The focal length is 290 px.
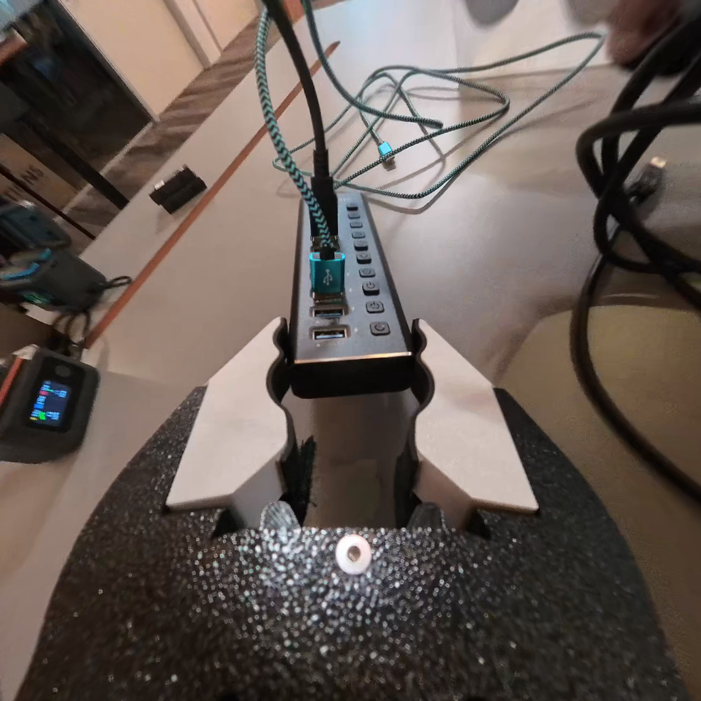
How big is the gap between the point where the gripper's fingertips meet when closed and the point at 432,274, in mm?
75

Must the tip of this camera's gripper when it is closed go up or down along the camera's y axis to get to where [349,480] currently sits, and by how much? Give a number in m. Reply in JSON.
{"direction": "down", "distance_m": 0.082}

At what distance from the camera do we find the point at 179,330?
0.253 meters

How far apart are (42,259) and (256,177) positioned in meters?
0.226

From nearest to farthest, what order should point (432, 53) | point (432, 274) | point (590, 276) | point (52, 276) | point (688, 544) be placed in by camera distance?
point (688, 544) < point (590, 276) < point (432, 274) < point (52, 276) < point (432, 53)

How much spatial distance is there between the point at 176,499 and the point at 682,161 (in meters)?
0.288

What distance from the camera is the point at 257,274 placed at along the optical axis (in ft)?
0.827

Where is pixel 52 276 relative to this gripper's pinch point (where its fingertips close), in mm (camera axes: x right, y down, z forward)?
(-292, -57, 136)

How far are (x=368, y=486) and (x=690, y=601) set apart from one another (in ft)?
0.380

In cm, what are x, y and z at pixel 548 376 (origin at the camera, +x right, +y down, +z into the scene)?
(9.6, 1.3, 14.3)

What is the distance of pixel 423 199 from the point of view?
0.227 meters

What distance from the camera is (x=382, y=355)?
109mm

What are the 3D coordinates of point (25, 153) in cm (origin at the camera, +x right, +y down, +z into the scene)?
(-281.7, -170.3, 254.8)

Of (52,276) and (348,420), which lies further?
(52,276)

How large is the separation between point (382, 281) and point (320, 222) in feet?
0.129

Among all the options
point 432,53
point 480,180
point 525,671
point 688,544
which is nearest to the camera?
point 525,671

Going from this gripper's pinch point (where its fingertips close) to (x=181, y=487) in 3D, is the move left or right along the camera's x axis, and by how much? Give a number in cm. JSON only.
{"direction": "left", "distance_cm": 3.7}

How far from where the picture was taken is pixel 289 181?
30.3cm

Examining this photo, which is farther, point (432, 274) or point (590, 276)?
point (432, 274)

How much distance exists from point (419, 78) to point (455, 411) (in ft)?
1.257

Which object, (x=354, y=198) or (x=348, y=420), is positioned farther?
(x=354, y=198)

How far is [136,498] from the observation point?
0.061 meters

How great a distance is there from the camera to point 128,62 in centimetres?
281.8

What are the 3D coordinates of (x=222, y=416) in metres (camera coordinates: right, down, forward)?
(-0.035, 0.018, 0.081)

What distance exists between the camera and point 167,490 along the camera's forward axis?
0.206ft

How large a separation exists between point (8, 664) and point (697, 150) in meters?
0.492

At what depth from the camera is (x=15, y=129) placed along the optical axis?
8.112 feet
